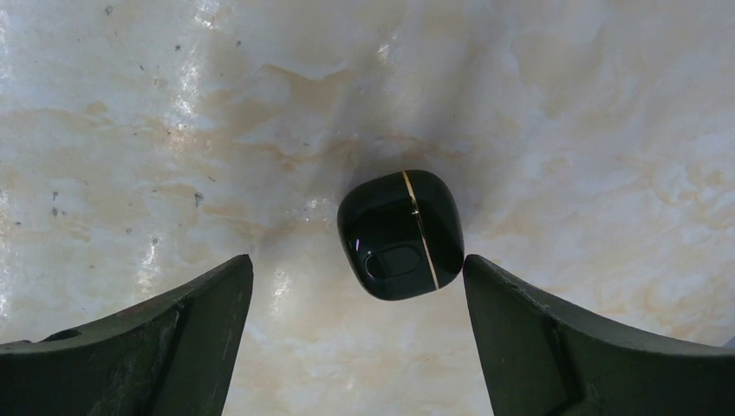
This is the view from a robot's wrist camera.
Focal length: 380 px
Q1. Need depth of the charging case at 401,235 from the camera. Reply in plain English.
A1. Its depth is about 13.4 cm.

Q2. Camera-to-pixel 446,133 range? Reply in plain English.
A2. That's 13.8 cm.

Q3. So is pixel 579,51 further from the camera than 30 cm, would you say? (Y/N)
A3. N.

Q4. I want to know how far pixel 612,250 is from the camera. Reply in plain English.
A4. Approximately 17.9 cm.

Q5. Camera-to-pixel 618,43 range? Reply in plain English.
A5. Around 12.7 cm.

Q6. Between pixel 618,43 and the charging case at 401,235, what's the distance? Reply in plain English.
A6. About 9.9 cm, straight-line.

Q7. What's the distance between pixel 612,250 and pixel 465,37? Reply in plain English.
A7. That's roughly 12.8 cm.

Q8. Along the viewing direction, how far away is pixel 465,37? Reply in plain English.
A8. It's roughly 12.1 cm from the lens.

